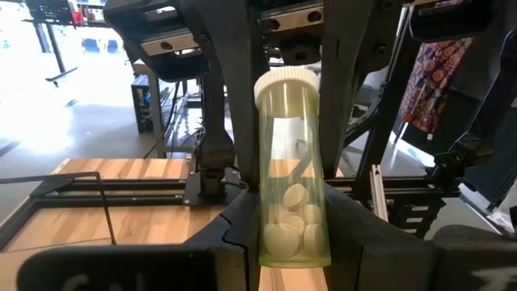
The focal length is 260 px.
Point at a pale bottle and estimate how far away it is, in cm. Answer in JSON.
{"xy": [292, 169], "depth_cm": 8.3}
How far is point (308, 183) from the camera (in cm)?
8.1
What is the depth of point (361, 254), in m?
0.06
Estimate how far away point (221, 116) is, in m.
0.51
